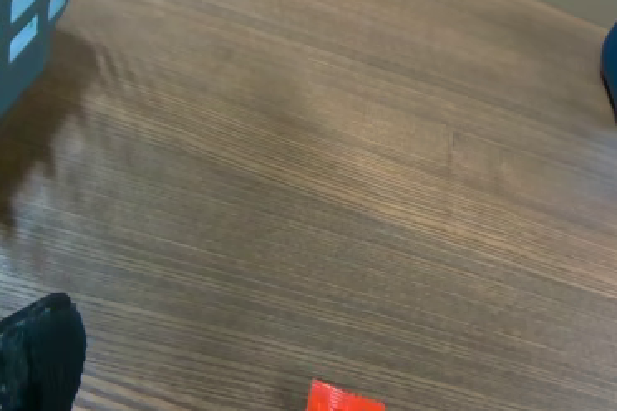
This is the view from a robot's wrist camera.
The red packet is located 14.1 centimeters from the end effector's fingertips.
